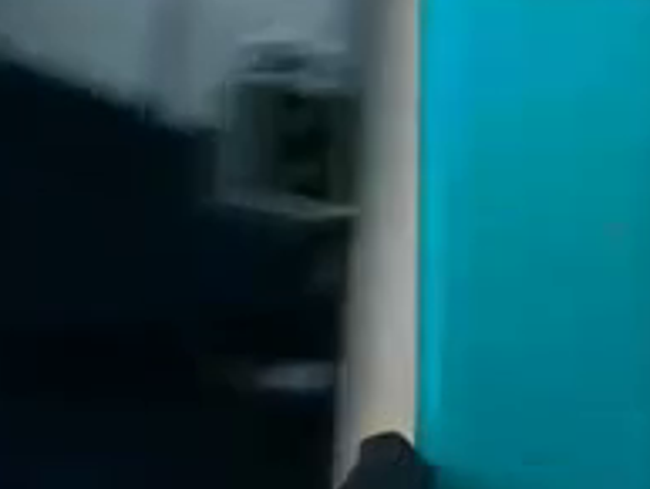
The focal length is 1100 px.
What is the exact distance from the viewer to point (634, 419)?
9.0cm

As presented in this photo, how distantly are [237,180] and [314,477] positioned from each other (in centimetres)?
11.0

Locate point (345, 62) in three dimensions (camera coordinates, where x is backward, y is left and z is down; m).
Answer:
(-0.412, -0.009, -0.067)

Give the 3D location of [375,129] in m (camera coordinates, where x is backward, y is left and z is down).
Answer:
(-0.392, -0.019, -0.040)

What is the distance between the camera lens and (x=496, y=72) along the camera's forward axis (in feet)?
0.29

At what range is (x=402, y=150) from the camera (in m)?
0.38

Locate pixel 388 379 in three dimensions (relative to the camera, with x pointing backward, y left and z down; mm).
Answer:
(-364, -22, 45)

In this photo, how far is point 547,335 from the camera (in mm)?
91

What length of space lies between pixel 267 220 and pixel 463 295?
272mm

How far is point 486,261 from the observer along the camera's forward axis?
0.298ft

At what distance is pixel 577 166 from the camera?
0.285 ft

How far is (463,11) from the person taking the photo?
87mm

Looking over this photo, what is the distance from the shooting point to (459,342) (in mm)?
93

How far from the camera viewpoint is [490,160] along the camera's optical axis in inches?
3.50

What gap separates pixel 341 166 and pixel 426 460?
28.4 cm
